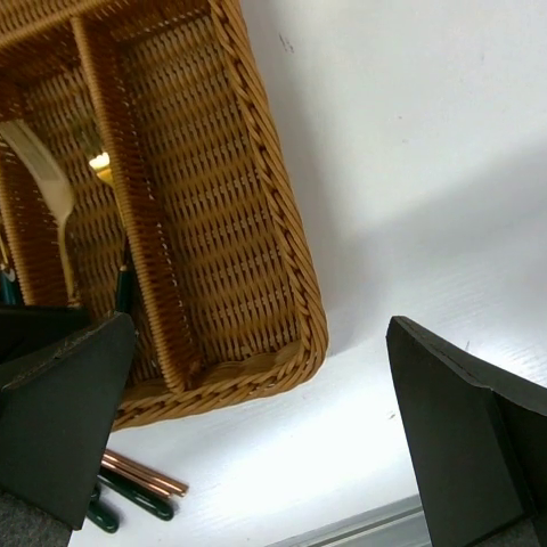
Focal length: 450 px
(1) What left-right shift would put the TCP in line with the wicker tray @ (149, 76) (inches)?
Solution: 3.5 in left
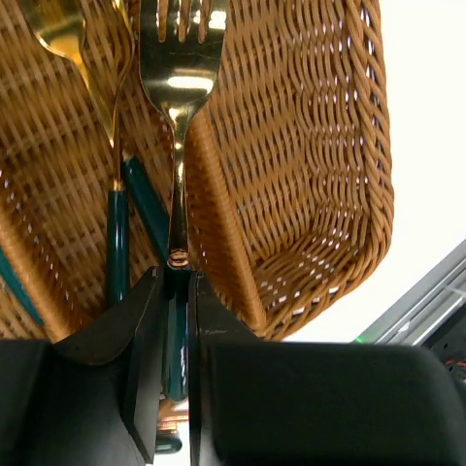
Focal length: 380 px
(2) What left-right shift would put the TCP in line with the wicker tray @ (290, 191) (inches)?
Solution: 2.8 in right
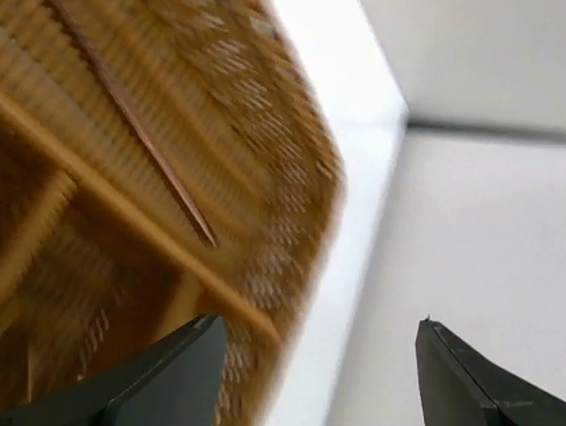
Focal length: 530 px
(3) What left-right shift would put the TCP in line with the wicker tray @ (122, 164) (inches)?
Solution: 4.1 in left
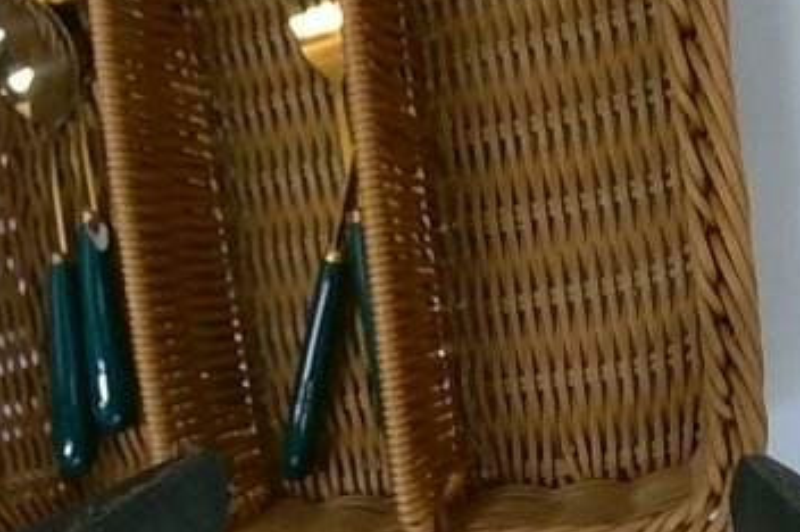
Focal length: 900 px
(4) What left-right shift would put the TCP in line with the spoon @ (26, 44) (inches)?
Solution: 6.8 in left
